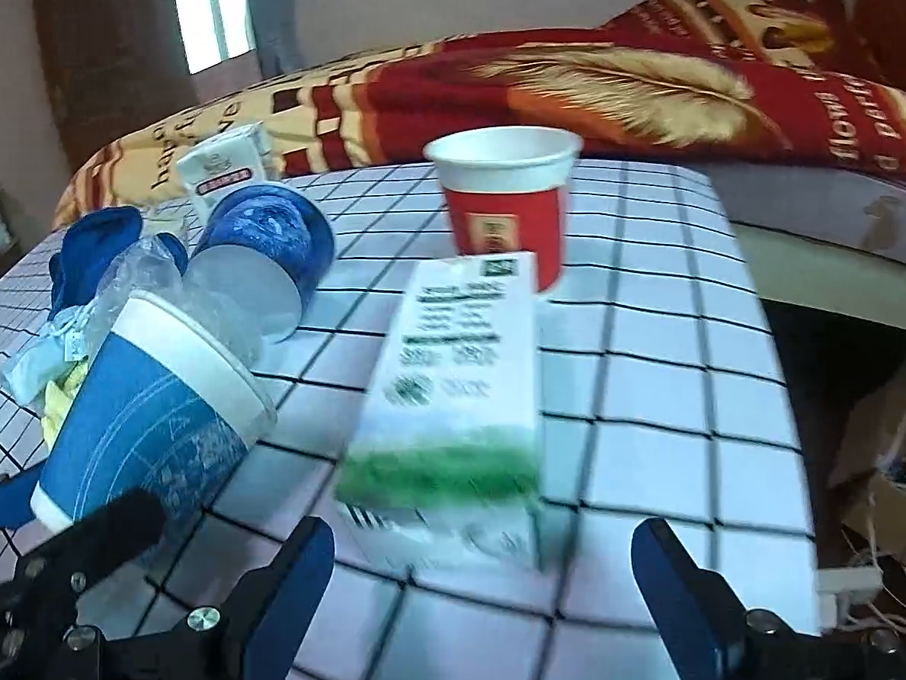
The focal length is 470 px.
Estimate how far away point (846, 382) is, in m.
0.73
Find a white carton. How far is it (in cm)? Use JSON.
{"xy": [439, 470], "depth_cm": 11.7}
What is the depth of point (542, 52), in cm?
43.9
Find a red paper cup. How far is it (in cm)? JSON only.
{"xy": [503, 181], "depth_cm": 17.8}
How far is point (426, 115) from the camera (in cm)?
43.8
